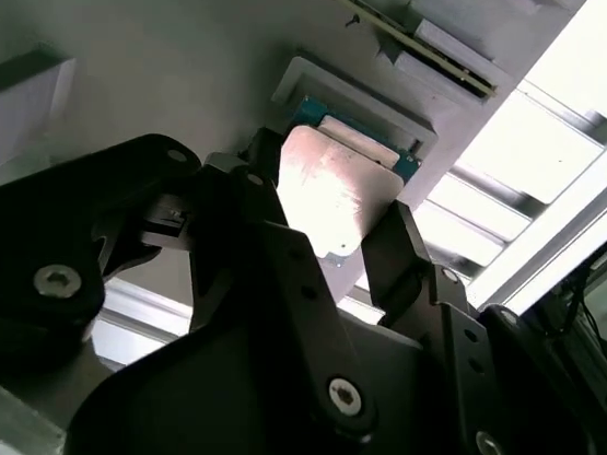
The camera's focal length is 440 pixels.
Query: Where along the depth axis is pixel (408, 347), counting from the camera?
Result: Approximately 9 cm
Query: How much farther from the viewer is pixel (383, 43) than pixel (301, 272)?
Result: Approximately 6 cm
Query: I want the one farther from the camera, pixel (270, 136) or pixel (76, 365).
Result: Pixel (270, 136)
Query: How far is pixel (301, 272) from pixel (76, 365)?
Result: Approximately 4 cm
